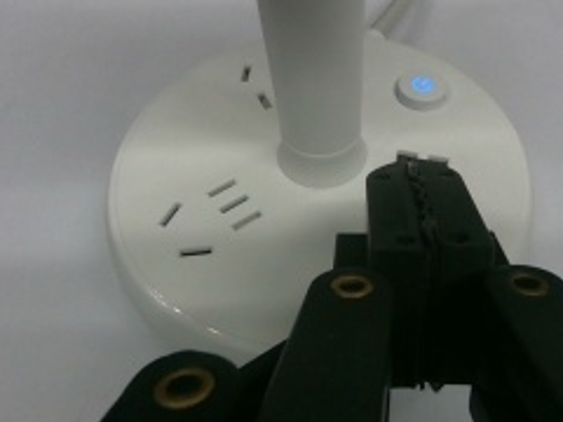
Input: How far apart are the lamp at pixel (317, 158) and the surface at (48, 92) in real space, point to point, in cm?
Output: about 13.4 cm
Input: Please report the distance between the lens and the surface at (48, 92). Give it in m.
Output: about 0.213 m
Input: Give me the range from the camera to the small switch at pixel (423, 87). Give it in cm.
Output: about 15.0 cm
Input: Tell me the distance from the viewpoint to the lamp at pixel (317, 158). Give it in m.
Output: about 0.130 m
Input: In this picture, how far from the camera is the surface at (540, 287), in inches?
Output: about 2.7 in
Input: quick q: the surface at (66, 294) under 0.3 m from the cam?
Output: yes
